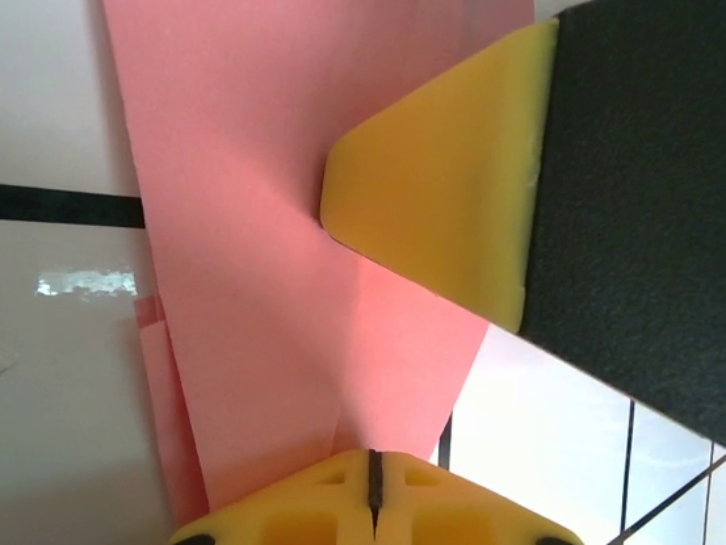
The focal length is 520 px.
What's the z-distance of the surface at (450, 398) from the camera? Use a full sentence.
The scene depth at the surface at (450, 398) is 4.4 inches.
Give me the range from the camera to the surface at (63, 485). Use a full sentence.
Measured from the camera, the surface at (63, 485) is 2.5 inches away.
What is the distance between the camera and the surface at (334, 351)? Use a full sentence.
The surface at (334, 351) sits 3.5 inches from the camera.
